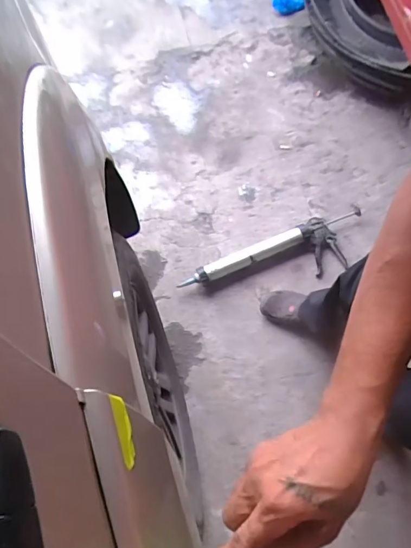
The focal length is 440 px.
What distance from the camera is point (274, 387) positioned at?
4.284ft

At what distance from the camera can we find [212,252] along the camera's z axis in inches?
58.78

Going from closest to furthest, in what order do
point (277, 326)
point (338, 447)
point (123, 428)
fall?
1. point (338, 447)
2. point (123, 428)
3. point (277, 326)

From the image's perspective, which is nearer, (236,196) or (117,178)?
(117,178)

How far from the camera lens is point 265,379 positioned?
4.312 ft

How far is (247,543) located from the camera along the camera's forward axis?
1.071ft

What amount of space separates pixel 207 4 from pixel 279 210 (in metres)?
1.120

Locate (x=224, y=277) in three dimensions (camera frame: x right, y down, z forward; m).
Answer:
(0.063, 0.011, 1.416)

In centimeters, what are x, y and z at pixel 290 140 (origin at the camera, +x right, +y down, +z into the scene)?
(31.5, -49.7, 162.0)

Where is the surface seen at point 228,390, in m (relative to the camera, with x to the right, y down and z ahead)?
(0.067, 0.347, 1.302)

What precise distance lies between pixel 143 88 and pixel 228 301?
991 millimetres

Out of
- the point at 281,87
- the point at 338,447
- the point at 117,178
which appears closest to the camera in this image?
the point at 338,447

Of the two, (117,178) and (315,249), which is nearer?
(117,178)

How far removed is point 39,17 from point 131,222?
1.477 m

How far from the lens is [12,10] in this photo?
0.855 m

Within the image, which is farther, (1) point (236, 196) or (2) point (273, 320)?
(1) point (236, 196)

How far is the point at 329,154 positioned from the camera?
1.604 meters

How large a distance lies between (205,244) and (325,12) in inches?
39.91

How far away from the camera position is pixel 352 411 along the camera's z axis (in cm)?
35.1

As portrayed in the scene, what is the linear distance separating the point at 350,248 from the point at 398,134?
19.56 inches

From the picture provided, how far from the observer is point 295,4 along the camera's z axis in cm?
180.1

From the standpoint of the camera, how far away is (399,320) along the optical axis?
35.5cm

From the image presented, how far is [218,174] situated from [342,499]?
1.358m
